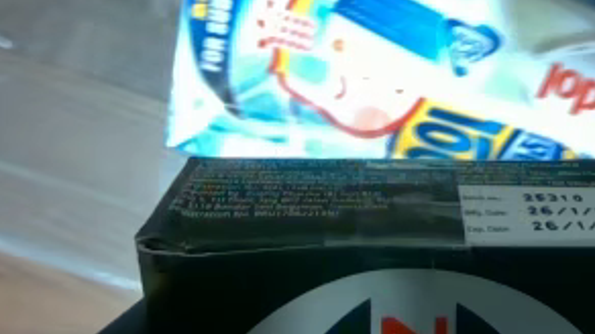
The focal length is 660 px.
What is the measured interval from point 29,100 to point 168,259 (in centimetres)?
25.2

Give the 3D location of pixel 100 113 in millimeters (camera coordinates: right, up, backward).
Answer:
(-82, 24, -300)

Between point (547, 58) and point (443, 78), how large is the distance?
3.6cm

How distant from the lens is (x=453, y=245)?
73 mm

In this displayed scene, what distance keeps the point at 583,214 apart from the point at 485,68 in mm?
149

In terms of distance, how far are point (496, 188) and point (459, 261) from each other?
0.052ft

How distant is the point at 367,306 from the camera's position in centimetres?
7.6

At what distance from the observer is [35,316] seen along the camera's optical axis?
356mm

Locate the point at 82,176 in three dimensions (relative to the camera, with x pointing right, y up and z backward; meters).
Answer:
(-0.093, -0.003, -0.316)

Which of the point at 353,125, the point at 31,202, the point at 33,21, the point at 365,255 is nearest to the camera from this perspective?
the point at 365,255

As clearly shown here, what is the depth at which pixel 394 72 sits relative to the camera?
22.7 centimetres

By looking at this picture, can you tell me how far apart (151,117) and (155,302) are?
0.727 feet

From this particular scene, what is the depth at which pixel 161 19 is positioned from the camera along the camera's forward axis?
27.4 centimetres

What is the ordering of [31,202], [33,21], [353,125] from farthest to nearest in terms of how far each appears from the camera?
1. [31,202]
2. [33,21]
3. [353,125]

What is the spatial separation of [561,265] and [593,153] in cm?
16.9

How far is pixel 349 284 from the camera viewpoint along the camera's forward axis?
76 mm

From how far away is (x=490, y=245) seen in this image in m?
0.073

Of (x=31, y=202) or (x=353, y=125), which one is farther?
(x=31, y=202)

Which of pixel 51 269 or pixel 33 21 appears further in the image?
pixel 51 269

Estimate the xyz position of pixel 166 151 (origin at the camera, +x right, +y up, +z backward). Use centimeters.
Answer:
(-5.5, 0.7, -30.0)

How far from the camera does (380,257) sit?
0.244ft

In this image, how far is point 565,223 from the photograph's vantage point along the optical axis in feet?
0.248

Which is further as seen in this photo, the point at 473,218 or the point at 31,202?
the point at 31,202
